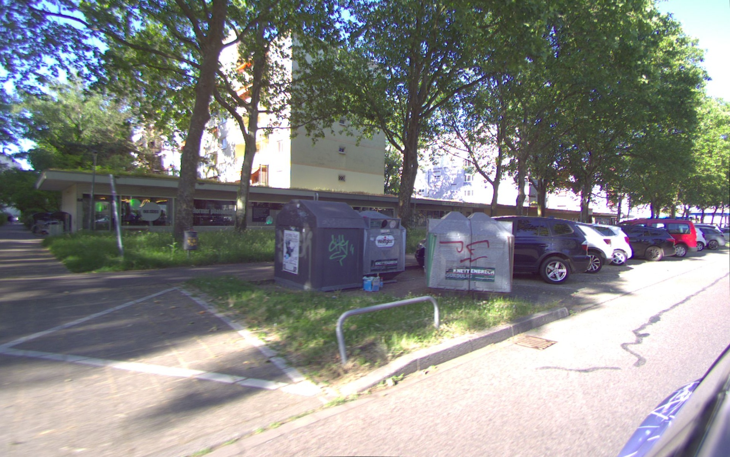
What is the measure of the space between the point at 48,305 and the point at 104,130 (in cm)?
3843

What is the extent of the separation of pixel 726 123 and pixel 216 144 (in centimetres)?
5680

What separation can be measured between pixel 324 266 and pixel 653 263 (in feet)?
44.3

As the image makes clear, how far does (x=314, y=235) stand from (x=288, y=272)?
1.25 meters

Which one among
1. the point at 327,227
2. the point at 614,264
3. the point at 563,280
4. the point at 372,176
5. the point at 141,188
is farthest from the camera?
the point at 372,176

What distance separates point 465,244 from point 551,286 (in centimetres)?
346

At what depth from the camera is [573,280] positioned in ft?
31.7

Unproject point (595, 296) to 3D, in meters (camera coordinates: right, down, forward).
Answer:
(4.85, 1.44, 7.77)

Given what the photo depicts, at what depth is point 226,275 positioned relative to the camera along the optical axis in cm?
785

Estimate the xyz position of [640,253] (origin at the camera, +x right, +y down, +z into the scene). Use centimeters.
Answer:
(1219, 121, 1641)

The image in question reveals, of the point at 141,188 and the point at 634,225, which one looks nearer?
the point at 634,225

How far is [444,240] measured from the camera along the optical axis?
6801mm

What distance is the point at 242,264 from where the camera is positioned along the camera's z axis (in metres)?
9.96

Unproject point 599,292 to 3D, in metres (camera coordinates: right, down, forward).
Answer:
(5.26, 1.44, 8.28)

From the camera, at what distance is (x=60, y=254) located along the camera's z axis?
34.6 feet

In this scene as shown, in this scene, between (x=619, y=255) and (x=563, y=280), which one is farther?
(x=619, y=255)

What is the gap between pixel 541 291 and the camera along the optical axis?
808 cm

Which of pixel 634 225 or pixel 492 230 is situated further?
pixel 634 225

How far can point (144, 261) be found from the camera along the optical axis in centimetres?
912

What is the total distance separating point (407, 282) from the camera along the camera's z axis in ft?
28.7

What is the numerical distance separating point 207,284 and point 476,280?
16.1 feet

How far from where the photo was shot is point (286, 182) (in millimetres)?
34058

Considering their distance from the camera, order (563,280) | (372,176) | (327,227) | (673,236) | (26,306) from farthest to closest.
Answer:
(372,176)
(673,236)
(563,280)
(327,227)
(26,306)
